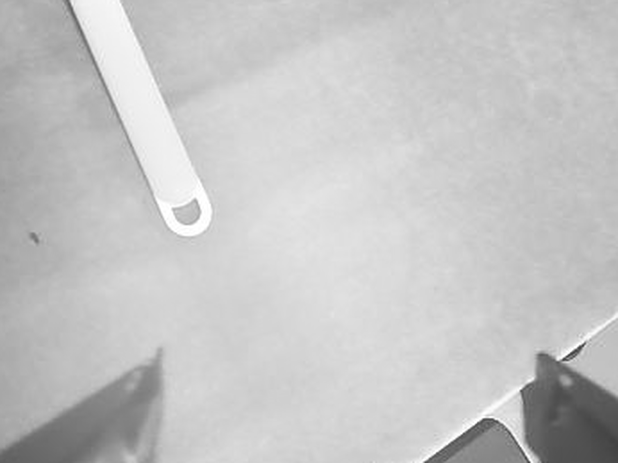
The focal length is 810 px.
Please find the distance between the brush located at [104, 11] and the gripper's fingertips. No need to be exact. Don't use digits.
two hundred forty-one millimetres
